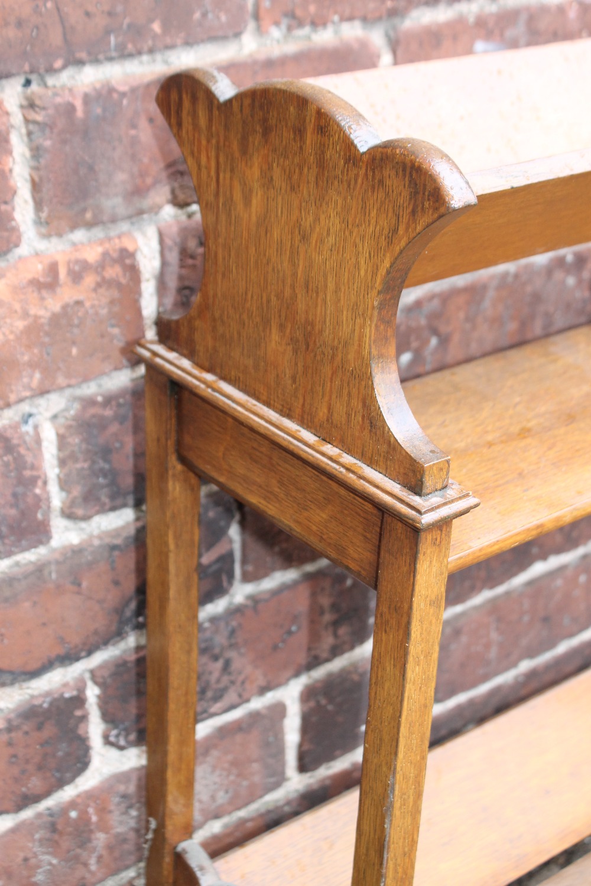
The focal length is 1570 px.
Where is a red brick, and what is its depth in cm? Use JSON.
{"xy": [101, 155], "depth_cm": 117.4}
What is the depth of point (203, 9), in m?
1.186
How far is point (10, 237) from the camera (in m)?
1.154
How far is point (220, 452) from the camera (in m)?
1.185
